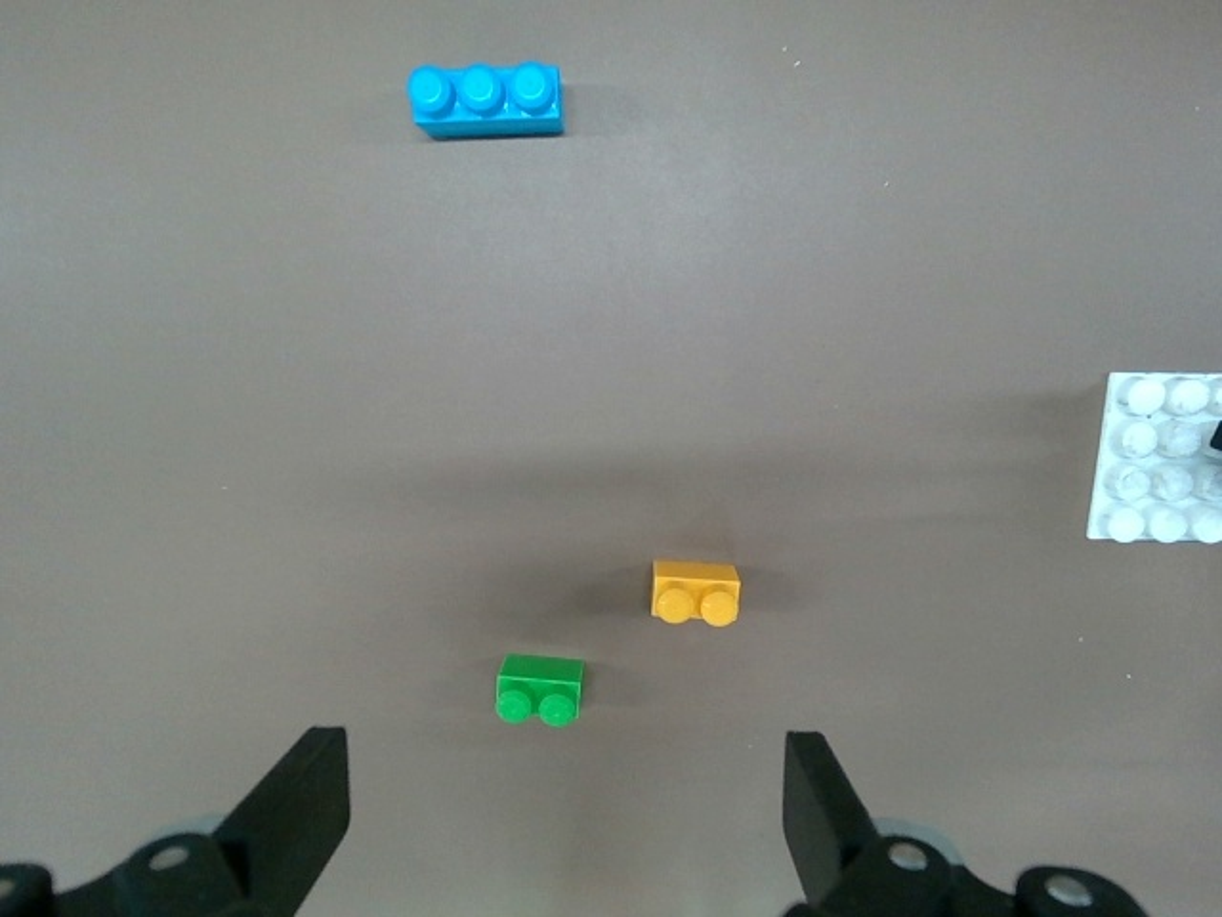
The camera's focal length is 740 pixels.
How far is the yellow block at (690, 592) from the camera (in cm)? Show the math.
Real size: about 6.0 cm
Edge pixels: (654, 591), (738, 595)
Apparent size = sqrt((738 - 654)^2 + (595 - 591)^2) = 84 px
Distance from the camera = focal length * real size / apparent size = 740 * 6.0 / 84 = 52.9 cm
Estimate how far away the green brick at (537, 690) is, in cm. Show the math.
Real size: about 6.2 cm
Edge pixels: (496, 687), (580, 694)
Apparent size = sqrt((580 - 496)^2 + (694 - 687)^2) = 84 px
Distance from the camera = focal length * real size / apparent size = 740 * 6.2 / 84 = 54.6 cm
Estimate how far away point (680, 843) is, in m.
0.622
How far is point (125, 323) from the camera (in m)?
0.530
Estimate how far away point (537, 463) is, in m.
0.553
